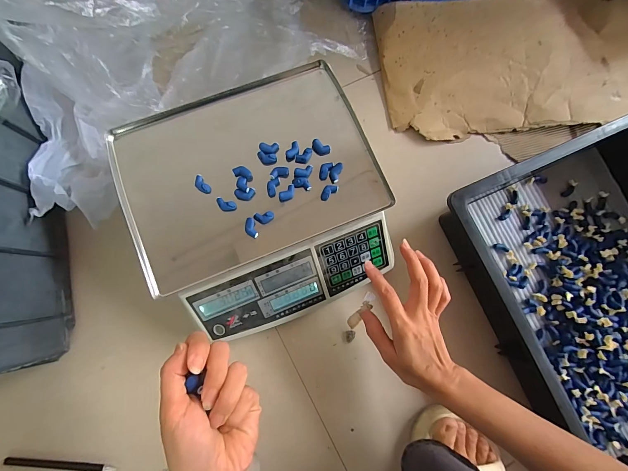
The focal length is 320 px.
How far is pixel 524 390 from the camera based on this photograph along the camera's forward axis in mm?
444

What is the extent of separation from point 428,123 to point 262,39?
0.947 feet

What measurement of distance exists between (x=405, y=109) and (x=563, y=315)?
0.384 meters

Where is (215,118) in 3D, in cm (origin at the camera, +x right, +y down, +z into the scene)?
(-11.4, -13.5, 36.4)

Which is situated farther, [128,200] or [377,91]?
[377,91]

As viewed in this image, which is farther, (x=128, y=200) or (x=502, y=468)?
(x=502, y=468)

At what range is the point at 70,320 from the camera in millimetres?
425

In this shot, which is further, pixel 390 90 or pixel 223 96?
pixel 390 90

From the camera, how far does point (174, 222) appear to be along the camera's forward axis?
1.122ft

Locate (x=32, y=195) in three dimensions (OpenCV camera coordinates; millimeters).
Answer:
(-349, -49, 392)

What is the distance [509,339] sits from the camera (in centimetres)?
41.0

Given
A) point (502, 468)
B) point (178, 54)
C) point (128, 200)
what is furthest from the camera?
point (178, 54)

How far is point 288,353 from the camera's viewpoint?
441mm

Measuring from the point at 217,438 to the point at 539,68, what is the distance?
681 mm

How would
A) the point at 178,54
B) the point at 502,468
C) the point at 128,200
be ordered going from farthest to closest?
the point at 178,54 → the point at 502,468 → the point at 128,200

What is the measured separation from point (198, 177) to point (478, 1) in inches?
21.66

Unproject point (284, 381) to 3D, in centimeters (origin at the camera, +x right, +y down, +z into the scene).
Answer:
(-4.0, 20.0, 43.4)

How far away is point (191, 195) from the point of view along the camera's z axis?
1.145 feet

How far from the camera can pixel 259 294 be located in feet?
1.265

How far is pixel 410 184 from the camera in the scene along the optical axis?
49.8cm

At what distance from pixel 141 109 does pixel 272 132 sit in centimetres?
21.6

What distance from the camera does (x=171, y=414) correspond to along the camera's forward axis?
228 millimetres

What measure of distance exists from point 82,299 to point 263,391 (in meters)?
0.278
